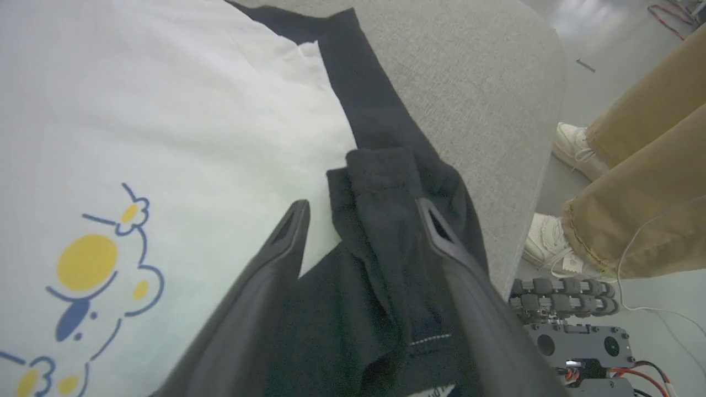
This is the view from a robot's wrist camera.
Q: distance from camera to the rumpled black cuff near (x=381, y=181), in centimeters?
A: Roughly 15 centimeters from the viewpoint.
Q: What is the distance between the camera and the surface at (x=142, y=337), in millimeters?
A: That's 101 millimeters.
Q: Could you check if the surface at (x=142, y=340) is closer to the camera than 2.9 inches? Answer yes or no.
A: no
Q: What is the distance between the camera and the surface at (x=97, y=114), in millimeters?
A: 134 millimeters or so.
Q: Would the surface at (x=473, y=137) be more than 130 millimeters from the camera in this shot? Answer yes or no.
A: yes
